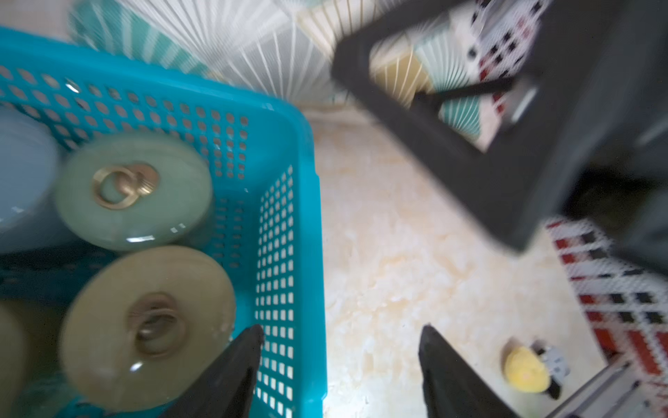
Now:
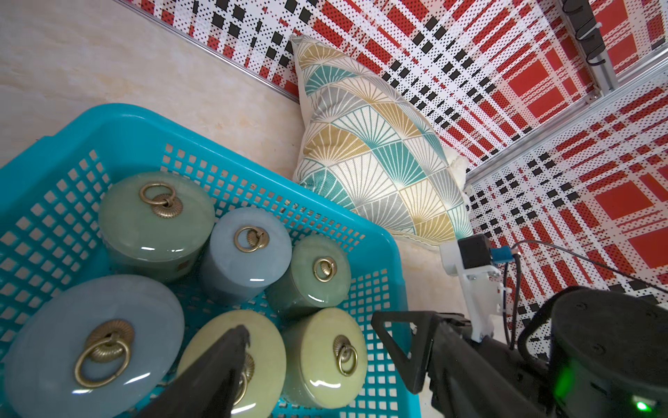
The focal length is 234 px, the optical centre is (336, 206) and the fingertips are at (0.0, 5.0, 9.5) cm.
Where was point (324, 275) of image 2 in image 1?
[121, 195]
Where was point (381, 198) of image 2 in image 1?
[260, 41]
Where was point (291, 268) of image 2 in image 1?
[54, 196]
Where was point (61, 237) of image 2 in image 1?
out of view
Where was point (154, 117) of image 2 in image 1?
out of view
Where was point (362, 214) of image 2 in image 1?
[235, 80]
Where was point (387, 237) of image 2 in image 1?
[285, 110]
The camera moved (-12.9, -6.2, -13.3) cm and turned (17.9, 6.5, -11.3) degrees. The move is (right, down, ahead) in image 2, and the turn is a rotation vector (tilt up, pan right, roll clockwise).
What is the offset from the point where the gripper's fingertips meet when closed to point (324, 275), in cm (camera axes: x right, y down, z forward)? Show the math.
Same point in image 1: (121, 195)
Lens distortion: small
With the camera's turn undone = (121, 195) rotated by (-17.9, -6.5, 11.3) degrees = (65, 221)
Parallax in x = 65 − 324 = -259 px
Pixels from centre = 65 − 336 = -271 px
Depth = (focal length × move right − pixels from centre × move ahead) / parallax = (234 × (-12.9) − (-271) × (-13.3)) / (-259) = (-3018.6 − 3604.3) / (-259) = -6622.9 / (-259) = 25.6 cm
Right of the camera ≈ -1.3 cm
Down from the camera ≈ 7.1 cm
Offset = (right, down, depth) − fingertips = (-1.3, 7.1, 25.6) − (0.0, 5.0, 9.5) = (-1.3, 2.1, 16.1) cm
Between the fingers? no
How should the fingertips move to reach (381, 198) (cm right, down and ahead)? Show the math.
Same point in image 1: (260, 41)
Lens distortion: small
With the camera's turn undone = (260, 41) rotated by (-17.9, -6.5, 11.3) degrees = (268, 117)
Parallax in x = 268 − 381 = -113 px
Pixels from centre = 268 − 336 = -68 px
Depth = (focal length × move right − pixels from centre × move ahead) / parallax = (234 × (-12.9) − (-68) × (-13.3)) / (-113) = (-3018.6 − 904.4) / (-113) = -3923 / (-113) = 34.7 cm
Right of the camera = (x − centre x) × depth / focal length = (381 − 336) × 34.7 / 234 = 6.7 cm
Down from the camera = (y − centre y) × depth / focal length = (198 − 206) × 34.7 / 234 = -1.2 cm
Offset = (right, down, depth) − fingertips = (6.7, -1.2, 34.7) − (0.0, 5.0, 9.5) = (6.7, -6.2, 25.2) cm
Between the fingers? no
